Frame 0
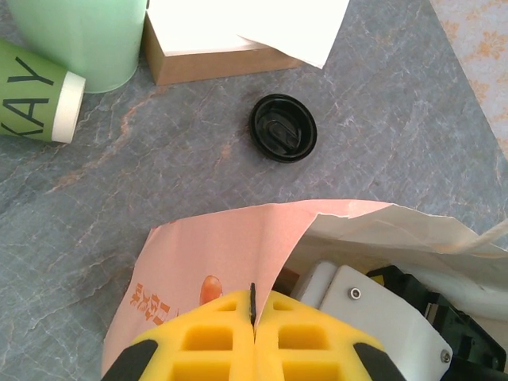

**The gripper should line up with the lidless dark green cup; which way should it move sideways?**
left

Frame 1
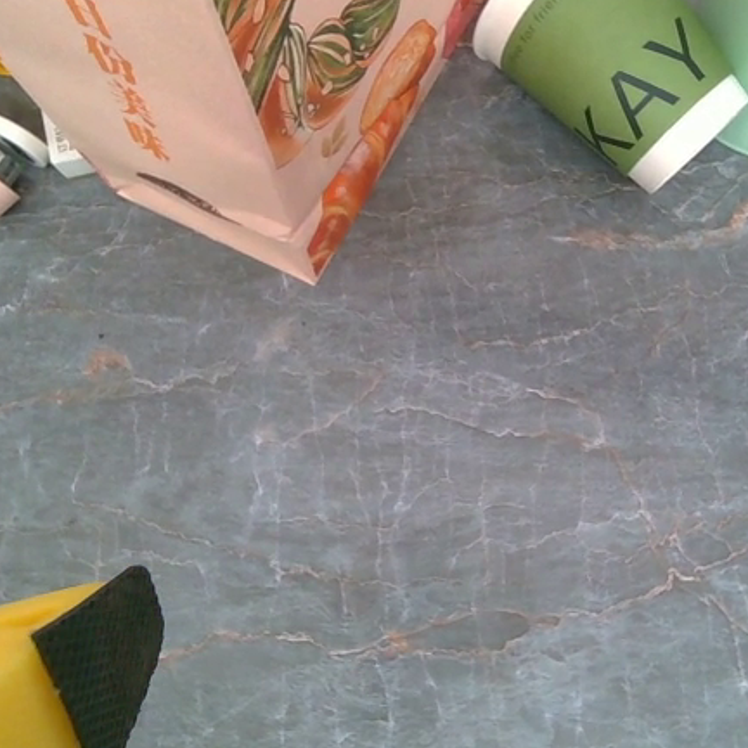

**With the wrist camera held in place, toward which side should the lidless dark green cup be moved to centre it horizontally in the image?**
left

